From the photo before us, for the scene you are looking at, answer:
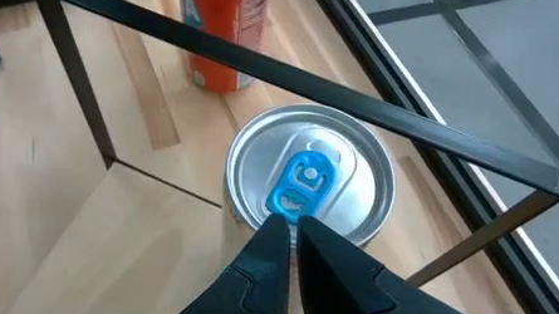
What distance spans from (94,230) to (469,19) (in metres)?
1.904

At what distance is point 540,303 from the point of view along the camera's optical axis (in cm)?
28.6

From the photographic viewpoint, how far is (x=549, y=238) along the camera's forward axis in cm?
129.2

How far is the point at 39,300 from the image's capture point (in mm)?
217

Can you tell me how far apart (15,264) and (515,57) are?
6.174 ft

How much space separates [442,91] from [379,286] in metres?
1.623

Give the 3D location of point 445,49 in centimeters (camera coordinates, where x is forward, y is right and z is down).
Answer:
(167.9, 65.7, -42.6)

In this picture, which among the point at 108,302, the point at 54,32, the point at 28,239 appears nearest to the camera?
the point at 54,32

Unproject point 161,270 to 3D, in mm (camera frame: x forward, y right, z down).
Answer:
(235, -69, 66)

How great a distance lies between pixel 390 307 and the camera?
0.062 m

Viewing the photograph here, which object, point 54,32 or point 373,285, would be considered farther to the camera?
point 54,32

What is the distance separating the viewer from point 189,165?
322 mm

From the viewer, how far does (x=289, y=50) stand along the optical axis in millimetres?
399

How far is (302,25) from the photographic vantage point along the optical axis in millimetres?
418

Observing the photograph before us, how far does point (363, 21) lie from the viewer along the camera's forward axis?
0.409 m

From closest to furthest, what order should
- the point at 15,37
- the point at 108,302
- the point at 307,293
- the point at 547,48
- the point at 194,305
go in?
the point at 194,305 < the point at 307,293 < the point at 108,302 < the point at 15,37 < the point at 547,48

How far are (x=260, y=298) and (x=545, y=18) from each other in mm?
2216

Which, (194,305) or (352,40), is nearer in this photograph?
(194,305)

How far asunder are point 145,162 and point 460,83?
1523 mm

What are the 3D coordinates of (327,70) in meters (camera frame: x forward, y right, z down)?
(0.391, 0.044, -0.080)

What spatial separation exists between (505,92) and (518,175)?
167.1 centimetres

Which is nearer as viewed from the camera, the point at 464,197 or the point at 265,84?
the point at 464,197

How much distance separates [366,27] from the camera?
404mm
